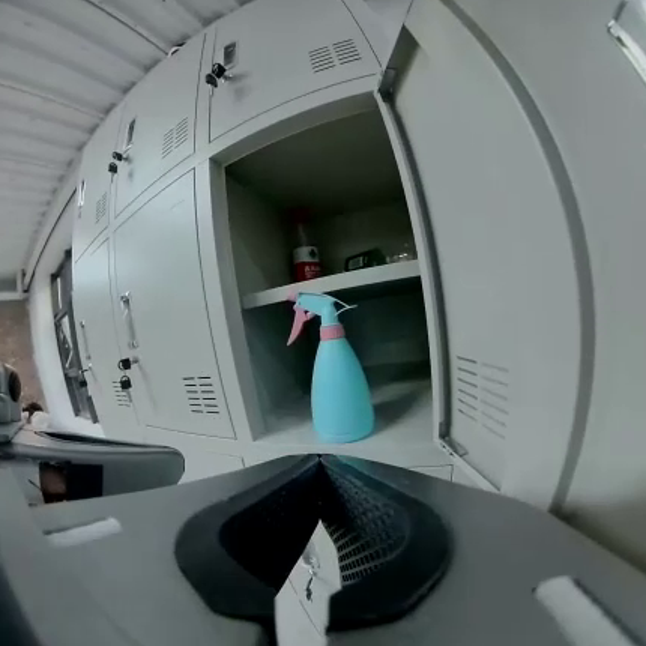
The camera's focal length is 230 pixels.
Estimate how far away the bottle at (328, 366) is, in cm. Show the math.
Real span ≈ 19.1 cm
Endpoints: (312, 294), (346, 441)
Span in pixels = √((346 − 312)² + (441 − 294)²) = 151 px
Depth = focal length × real span / span in pixels = 230 × 19.1 / 151 = 29.1 cm
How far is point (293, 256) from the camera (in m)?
0.530
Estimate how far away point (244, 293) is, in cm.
35.7
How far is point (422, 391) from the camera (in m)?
0.380
